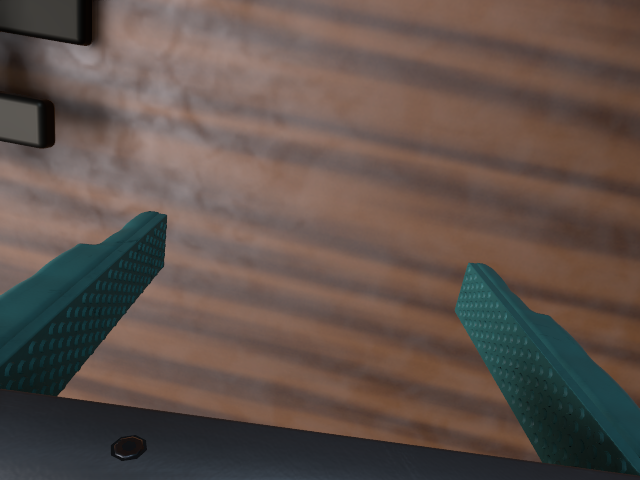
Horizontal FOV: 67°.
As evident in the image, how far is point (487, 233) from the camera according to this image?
1.434 ft

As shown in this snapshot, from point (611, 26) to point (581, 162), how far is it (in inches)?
4.18

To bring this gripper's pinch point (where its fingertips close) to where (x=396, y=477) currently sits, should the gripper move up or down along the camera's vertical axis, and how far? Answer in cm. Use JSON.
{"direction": "down", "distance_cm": 2.4}

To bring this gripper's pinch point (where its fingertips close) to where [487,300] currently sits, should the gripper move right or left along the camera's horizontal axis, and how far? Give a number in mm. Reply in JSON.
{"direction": "right", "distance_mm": 65}

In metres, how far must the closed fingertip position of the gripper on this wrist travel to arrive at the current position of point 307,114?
0.248

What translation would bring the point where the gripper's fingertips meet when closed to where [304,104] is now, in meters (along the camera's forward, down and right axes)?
(0.214, -0.129, -0.012)

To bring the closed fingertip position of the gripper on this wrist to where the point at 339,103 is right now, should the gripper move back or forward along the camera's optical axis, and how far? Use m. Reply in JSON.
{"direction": "forward", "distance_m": 0.210}

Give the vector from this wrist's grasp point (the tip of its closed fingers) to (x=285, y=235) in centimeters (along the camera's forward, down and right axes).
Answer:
(25.4, -1.5, -3.1)

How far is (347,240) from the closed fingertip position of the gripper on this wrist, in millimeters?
249

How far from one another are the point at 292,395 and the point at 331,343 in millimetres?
78

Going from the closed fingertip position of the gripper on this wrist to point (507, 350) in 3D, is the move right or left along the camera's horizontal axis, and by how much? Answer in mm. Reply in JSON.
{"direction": "right", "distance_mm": 64}

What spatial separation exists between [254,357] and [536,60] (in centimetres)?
38.2

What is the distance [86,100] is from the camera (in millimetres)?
445

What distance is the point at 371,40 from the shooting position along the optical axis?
0.399m

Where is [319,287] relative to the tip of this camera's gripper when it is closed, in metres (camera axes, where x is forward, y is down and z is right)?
(0.266, 0.036, 0.001)

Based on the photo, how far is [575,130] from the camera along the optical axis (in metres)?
0.401

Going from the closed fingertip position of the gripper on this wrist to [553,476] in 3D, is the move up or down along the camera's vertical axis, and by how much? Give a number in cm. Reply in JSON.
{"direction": "down", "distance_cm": 2.7}

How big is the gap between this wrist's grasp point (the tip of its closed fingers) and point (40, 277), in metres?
0.107

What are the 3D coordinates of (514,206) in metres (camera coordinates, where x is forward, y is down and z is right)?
(0.427, -0.030, 0.172)

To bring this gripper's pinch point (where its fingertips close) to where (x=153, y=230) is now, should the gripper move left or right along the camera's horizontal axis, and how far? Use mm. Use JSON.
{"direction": "left", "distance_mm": 62}
